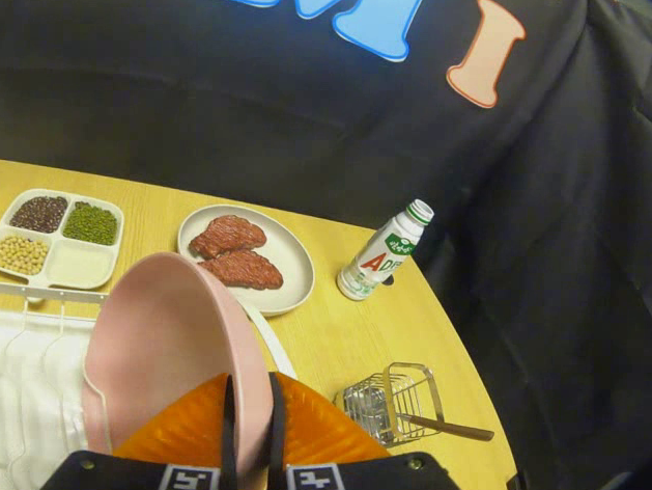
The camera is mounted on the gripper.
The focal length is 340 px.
The surface at (294, 162) and the surface at (17, 391): which one is nearer to the camera?
Answer:
surface at (17, 391)
Check whether the distance from the camera to the surface at (448, 162) exceeds 40 inches. Reply YES or NO.
Answer:
NO
What's the camera depth reading for the surface at (37, 425) (inches)? Digits only.
Answer:
6.3
Find the distance between the surface at (299, 350) and the surface at (294, 162). (Unit: inches) Digits only.
Answer:
14.8
Where along the depth axis is the surface at (299, 350), counting from the camera (inches)? Digits only.
Answer:
15.9
Straight-line distance, the surface at (17, 391) to the surface at (448, 162) (inches)? Digits only.
Answer:
34.1
How far away does the surface at (124, 243) sit from the point where this was shot (inches)? Digits only.
Answer:
14.8
Need depth of the surface at (69, 346) from the camera. (Unit: inches) Digits only.
Answer:
9.1
